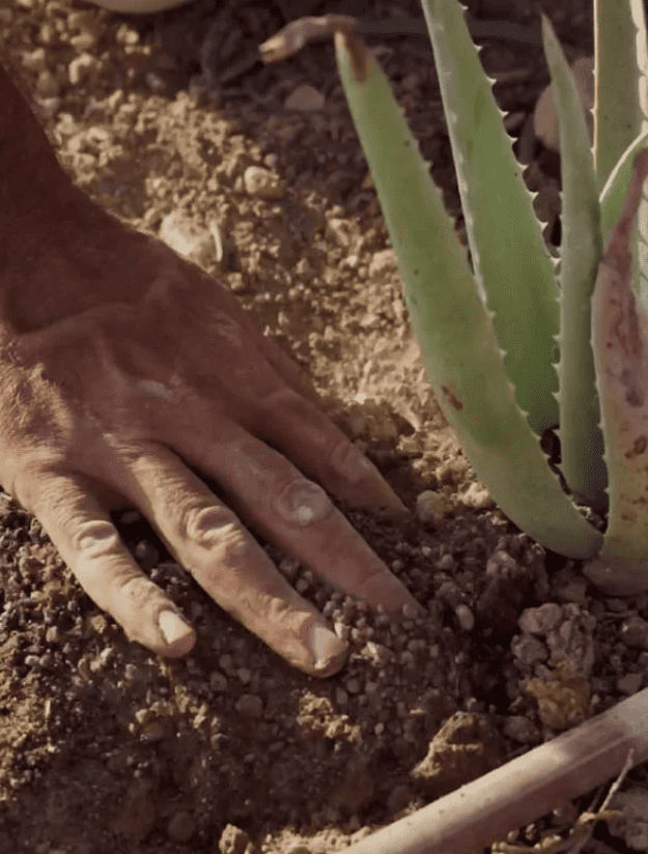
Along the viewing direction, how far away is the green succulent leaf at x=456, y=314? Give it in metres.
It's roughly 0.548 meters from the lens.
